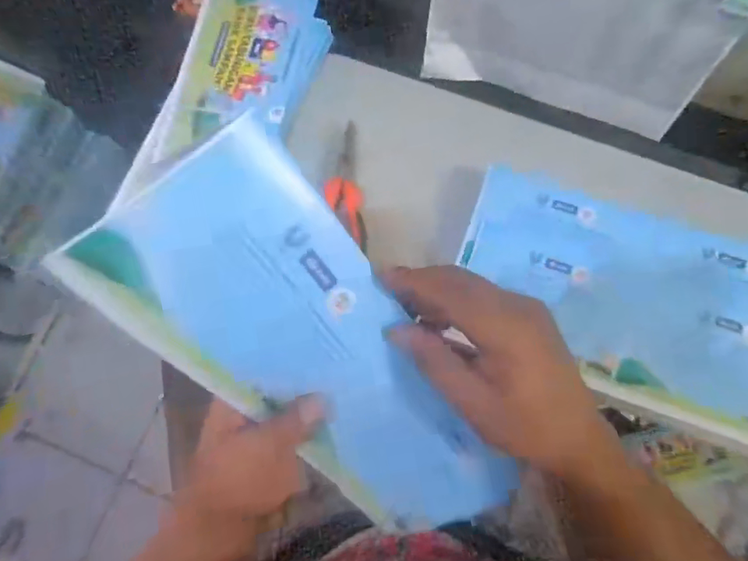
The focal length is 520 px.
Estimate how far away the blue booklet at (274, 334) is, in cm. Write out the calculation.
Opposite edges: (172, 166), (442, 525)
Actual size ≈ 25.4 cm
Size in the image = √((442 − 172)² + (525 − 166)²) = 449 px
Distance from the camera = focal length × actual size ÷ size in the image = 520 × 25.4 ÷ 449 = 29.4 cm
